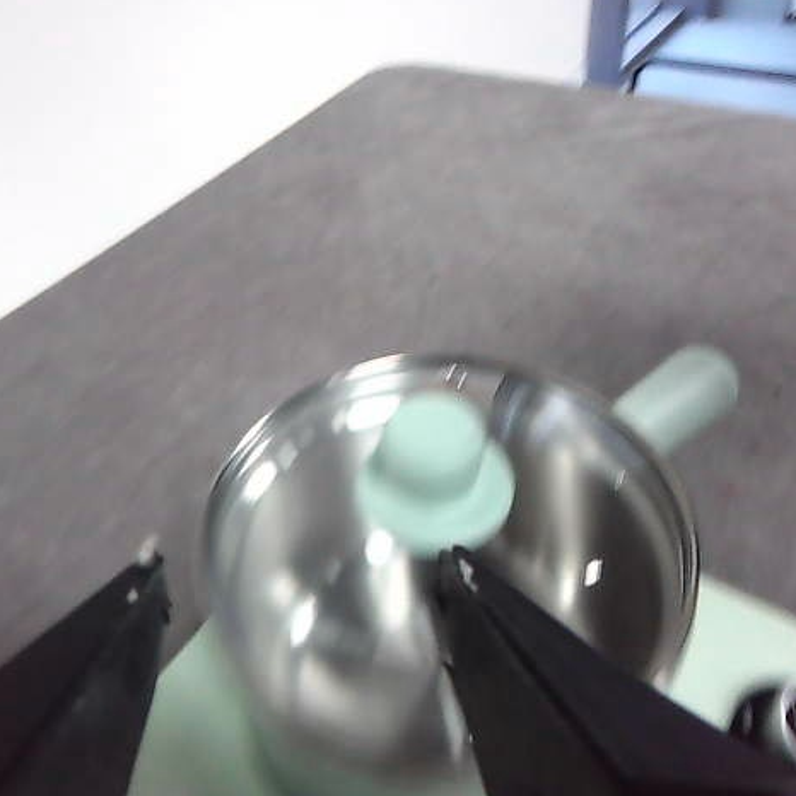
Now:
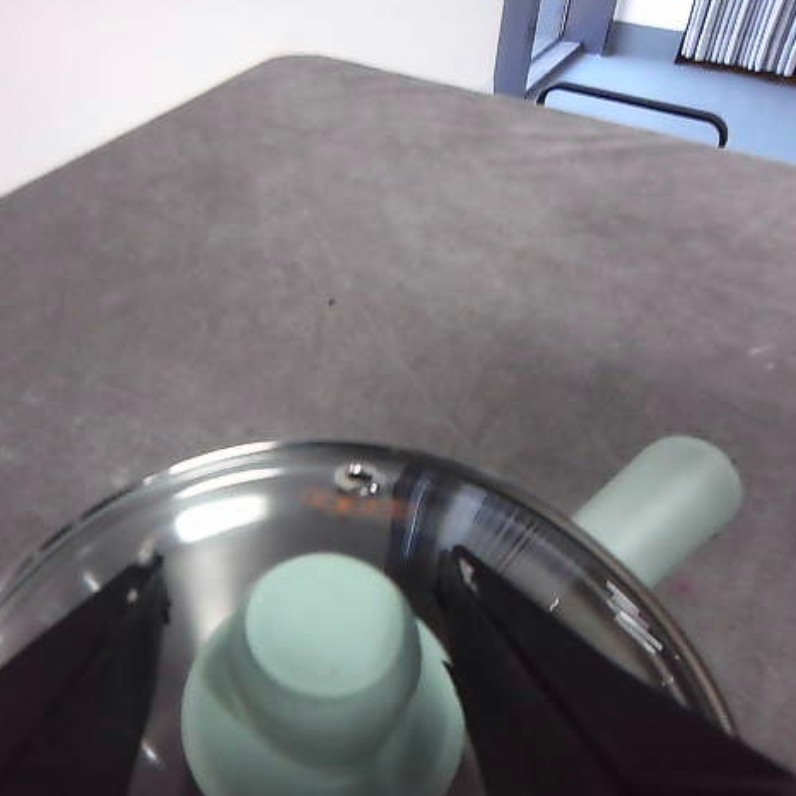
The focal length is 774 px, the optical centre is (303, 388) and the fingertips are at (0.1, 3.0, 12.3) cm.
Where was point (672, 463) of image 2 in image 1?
[684, 370]
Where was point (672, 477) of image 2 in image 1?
[683, 379]
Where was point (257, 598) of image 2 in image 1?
[394, 421]
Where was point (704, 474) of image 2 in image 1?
[708, 376]
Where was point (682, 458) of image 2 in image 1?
[692, 365]
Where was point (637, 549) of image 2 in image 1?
[654, 425]
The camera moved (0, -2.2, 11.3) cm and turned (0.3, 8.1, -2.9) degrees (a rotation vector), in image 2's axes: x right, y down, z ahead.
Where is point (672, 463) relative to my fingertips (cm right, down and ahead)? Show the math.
Same point in image 1: (684, 370)
Lens distortion: small
Corrected for the turn = (684, 370) rotated by (-0.3, -8.1, 2.9) degrees = (556, 391)
Parallax in x = 556 − 672 = -116 px
Pixels from centre = 556 − 303 = 253 px
Depth = (focal length × move right − pixels from centre × move ahead) ÷ parallax = (774 × 0 − 253 × 11.3) ÷ (-116) = (0 − 2858.9) ÷ (-116) = -2858.9 ÷ (-116) = 24.6 cm
Right of the camera = (x − centre x) × depth ÷ focal length = (672 − 303) × 24.6 ÷ 774 = 11.7 cm
Down from the camera = (y − centre y) × depth ÷ focal length = (463 − 388) × 24.6 ÷ 774 = 2.4 cm
Offset = (right, down, depth) − fingertips = (11.7, 2.4, 24.6) − (0.1, 3.0, 12.3) = (11.6, -0.6, 12.3) cm
Is that point where the fingertips would close? no
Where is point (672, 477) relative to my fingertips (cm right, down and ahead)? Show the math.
Same point in image 1: (683, 379)
Lens distortion: small
Corrected for the turn = (683, 379) rotated by (-0.3, -8.1, 2.9) degrees = (555, 399)
Parallax in x = 555 − 672 = -117 px
Pixels from centre = 555 − 303 = 252 px
Depth = (focal length × move right − pixels from centre × move ahead) ÷ parallax = (774 × 0 − 252 × 11.3) ÷ (-117) = (0 − 2847.6) ÷ (-117) = -2847.6 ÷ (-117) = 24.3 cm
Right of the camera = (x − centre x) × depth ÷ focal length = (672 − 303) × 24.3 ÷ 774 = 11.6 cm
Down from the camera = (y − centre y) × depth ÷ focal length = (477 − 388) × 24.3 ÷ 774 = 2.8 cm
Offset = (right, down, depth) − fingertips = (11.6, 2.8, 24.3) − (0.1, 3.0, 12.3) = (11.5, -0.2, 12.0) cm
Is that point where the fingertips would close? no
